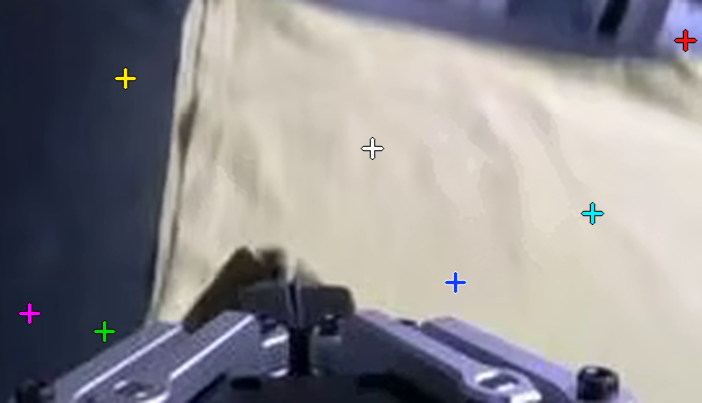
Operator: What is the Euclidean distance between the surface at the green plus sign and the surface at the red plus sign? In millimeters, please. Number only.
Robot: 2929
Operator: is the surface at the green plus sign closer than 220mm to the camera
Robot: Nope.
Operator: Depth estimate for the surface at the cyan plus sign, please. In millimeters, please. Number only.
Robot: 476
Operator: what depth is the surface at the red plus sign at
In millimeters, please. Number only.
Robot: 2915
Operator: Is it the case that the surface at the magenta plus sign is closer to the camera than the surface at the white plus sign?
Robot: Yep.
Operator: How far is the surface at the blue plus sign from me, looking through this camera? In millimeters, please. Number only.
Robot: 389
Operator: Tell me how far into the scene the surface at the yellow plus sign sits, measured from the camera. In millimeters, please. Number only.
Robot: 456
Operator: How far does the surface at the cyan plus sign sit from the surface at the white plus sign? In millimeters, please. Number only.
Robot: 122
